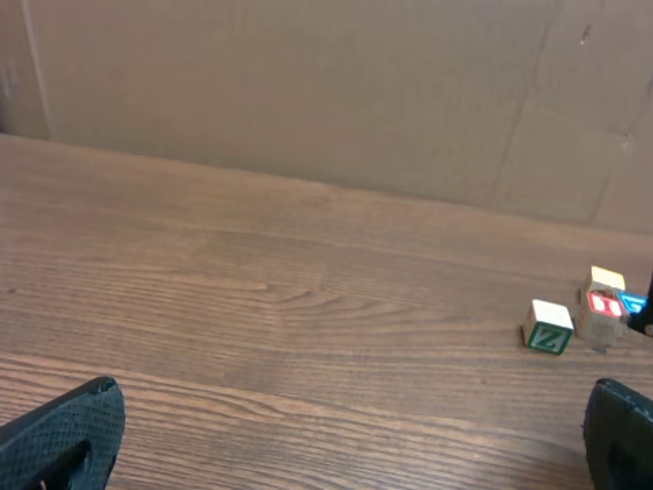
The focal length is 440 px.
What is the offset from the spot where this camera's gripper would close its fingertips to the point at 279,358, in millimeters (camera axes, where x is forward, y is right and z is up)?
(234, -38, -50)

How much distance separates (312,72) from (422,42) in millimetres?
139

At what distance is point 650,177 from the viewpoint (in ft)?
1.832

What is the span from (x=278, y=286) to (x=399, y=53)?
32.4 centimetres

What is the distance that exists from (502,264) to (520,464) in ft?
0.830

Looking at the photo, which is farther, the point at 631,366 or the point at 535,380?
the point at 631,366

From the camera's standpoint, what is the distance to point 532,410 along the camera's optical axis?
0.311 meters

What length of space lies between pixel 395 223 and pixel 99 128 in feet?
1.427

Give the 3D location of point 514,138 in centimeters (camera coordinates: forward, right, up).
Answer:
(55.8, 24.4, 13.8)

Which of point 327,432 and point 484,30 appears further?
point 484,30

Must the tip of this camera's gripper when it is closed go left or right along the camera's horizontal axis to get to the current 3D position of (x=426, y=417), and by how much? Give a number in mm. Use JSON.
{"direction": "right", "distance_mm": 65}

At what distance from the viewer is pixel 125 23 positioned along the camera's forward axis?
559 mm

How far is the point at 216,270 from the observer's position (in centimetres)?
41.7

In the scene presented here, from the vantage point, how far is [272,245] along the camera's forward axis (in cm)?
46.5

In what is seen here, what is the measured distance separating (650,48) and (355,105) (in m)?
0.349

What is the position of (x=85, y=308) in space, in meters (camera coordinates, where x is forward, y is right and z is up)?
(0.356, -0.190, -0.050)

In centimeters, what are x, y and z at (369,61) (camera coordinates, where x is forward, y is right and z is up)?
(53.8, 5.3, 22.4)

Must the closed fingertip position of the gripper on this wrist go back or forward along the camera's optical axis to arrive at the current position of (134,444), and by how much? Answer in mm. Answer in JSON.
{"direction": "forward", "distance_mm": 166}

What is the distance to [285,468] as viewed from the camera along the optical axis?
257 millimetres

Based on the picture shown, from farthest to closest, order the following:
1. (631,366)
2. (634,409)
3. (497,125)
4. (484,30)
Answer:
(497,125)
(484,30)
(631,366)
(634,409)

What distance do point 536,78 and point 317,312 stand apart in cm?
39.3

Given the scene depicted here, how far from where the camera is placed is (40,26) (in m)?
0.576

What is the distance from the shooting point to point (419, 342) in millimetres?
361

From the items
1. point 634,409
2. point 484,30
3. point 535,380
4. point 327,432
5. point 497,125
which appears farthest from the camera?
point 497,125

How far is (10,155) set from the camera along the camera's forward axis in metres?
0.583

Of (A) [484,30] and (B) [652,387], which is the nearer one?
(B) [652,387]

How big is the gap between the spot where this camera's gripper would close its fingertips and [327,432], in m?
0.203
